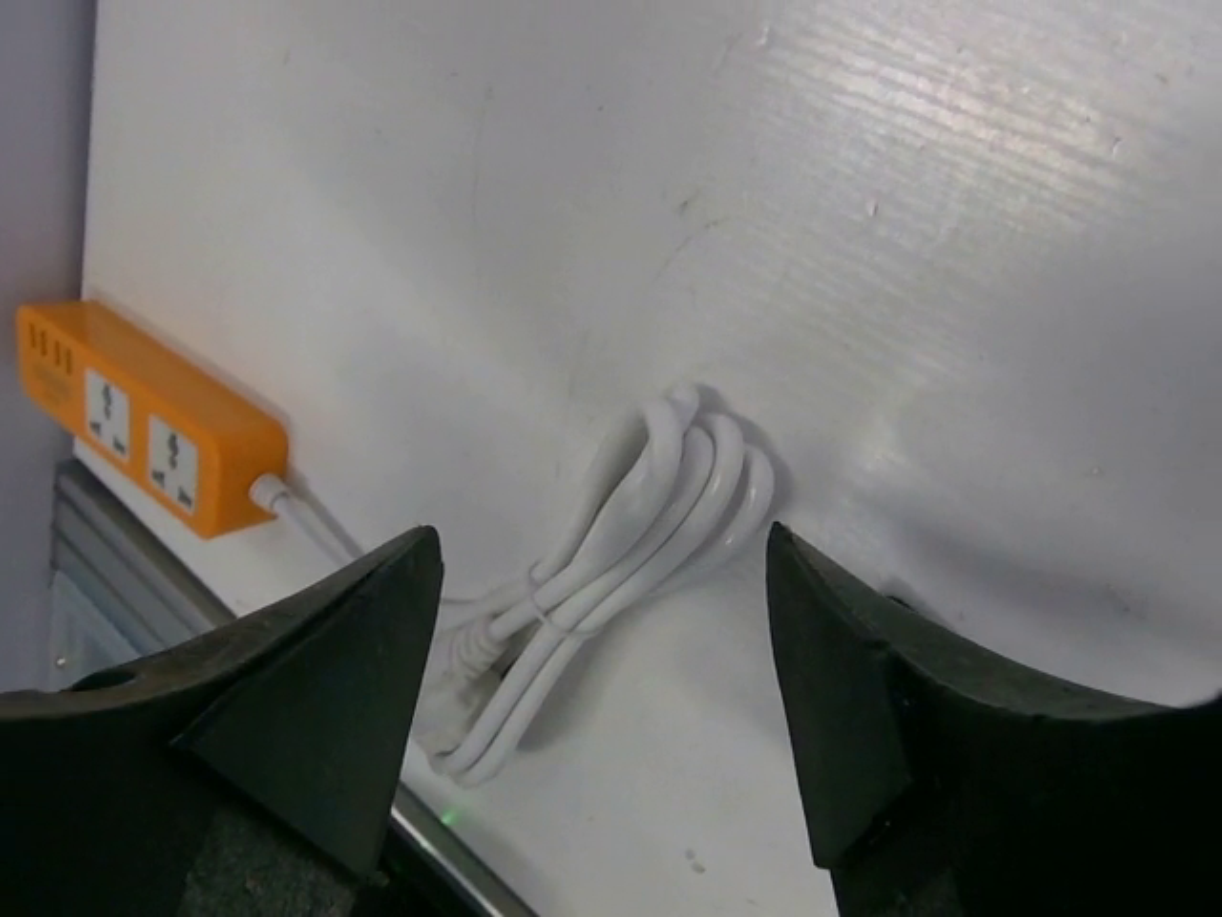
For a 3.3 centimeters opening, is the orange power strip located at column 167, row 425 narrow enough? (Y/N) -> N.
Work out how far the orange power strip located at column 167, row 425 is from the camera's viewpoint. I need it in cm. Tell me briefly. -> 30.3 centimeters or so.
